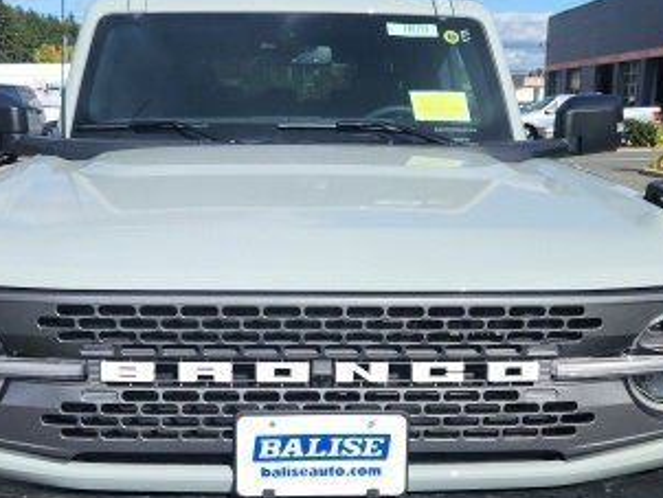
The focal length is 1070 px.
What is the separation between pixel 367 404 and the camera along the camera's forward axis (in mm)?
2272

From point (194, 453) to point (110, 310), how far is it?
0.35m

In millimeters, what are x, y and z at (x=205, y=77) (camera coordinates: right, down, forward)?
(-468, -634, 3975)

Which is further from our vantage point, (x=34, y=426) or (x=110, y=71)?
(x=110, y=71)

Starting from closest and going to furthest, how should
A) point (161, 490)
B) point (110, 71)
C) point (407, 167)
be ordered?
point (161, 490) < point (407, 167) < point (110, 71)

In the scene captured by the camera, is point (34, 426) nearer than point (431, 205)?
Yes

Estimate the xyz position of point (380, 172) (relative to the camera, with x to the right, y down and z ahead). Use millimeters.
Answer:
(142, -222, 3112)

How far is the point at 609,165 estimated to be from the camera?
26514 millimetres

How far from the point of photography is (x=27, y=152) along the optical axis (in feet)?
12.3

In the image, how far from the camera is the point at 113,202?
270 cm

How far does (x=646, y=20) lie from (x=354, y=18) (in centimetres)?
4949

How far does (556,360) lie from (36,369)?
1.11 meters

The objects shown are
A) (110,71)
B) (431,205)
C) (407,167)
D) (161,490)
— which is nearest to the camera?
(161,490)

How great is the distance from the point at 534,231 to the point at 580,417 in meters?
0.45

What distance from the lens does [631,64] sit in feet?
179

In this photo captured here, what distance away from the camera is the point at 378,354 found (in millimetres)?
2256

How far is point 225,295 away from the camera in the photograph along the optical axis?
221 cm

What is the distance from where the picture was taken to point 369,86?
13.2 ft

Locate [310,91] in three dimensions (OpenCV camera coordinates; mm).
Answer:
(-78, -586, 3989)

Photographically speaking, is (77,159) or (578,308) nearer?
(578,308)

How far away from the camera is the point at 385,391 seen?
7.45 ft

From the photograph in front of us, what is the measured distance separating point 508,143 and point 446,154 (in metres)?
0.34

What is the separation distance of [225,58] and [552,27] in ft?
230
